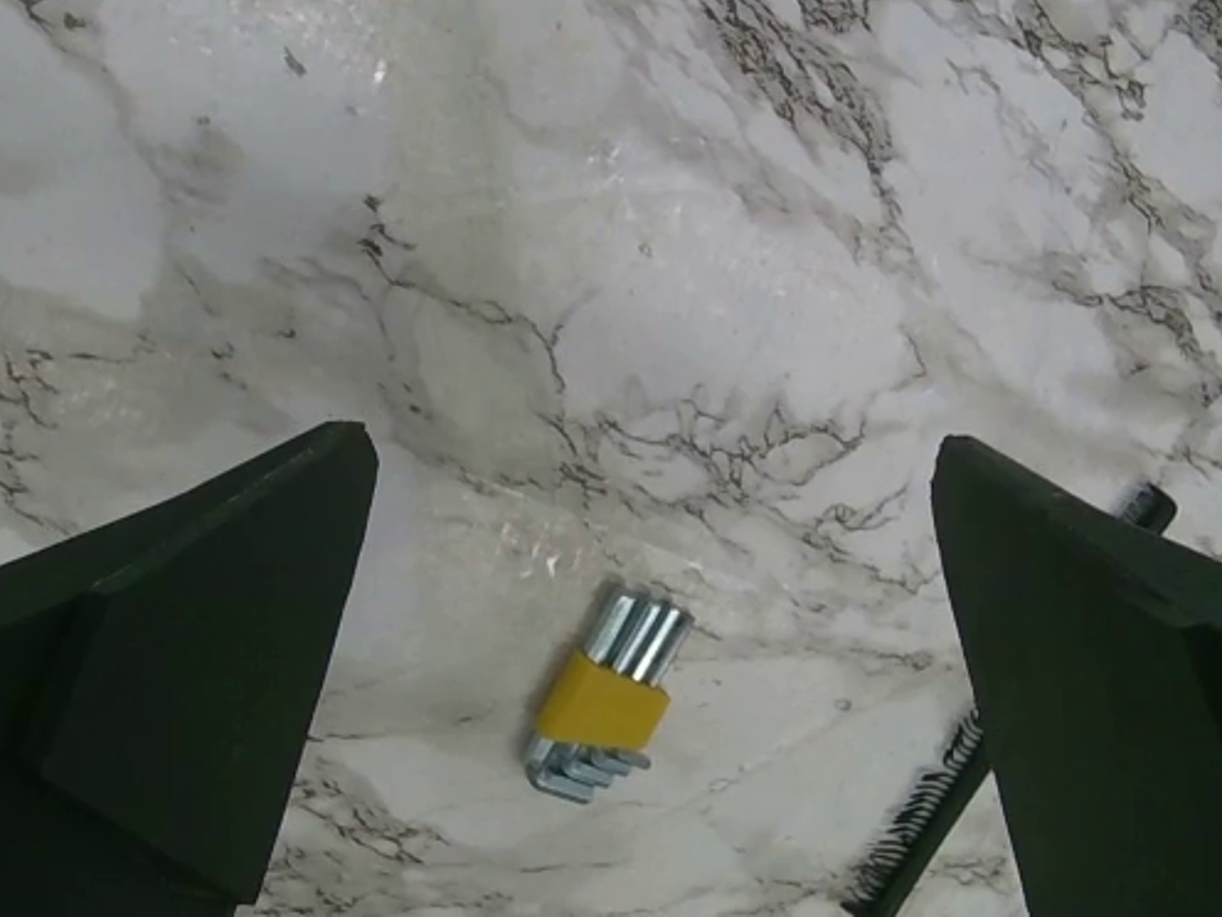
width (the small yellow block) - 0.8 inches
the small yellow block distance from viewpoint - 10.0 inches
